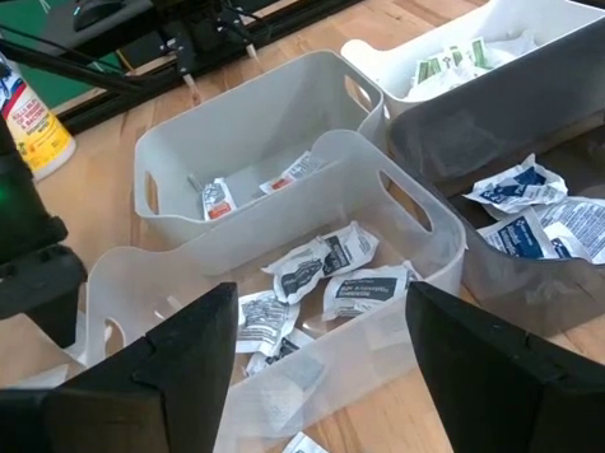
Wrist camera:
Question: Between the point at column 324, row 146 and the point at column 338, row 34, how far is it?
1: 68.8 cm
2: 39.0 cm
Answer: 2

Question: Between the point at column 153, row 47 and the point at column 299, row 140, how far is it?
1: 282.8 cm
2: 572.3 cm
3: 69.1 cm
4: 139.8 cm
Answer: 3

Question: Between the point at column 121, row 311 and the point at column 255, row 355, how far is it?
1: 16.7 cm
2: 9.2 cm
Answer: 2

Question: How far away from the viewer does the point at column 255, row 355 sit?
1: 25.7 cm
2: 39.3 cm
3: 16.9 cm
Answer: 1

